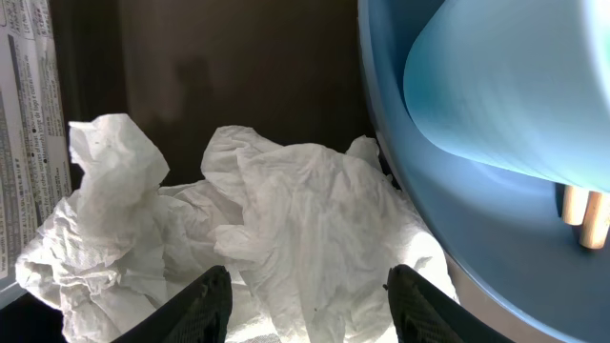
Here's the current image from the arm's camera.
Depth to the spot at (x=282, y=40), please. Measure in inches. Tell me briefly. Measured from the camera, the spot at (x=282, y=40) is 4.8in away.
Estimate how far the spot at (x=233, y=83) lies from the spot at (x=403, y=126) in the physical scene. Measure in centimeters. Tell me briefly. The vector from the spot at (x=403, y=126) to the spot at (x=233, y=83) has a length of 6.6cm.
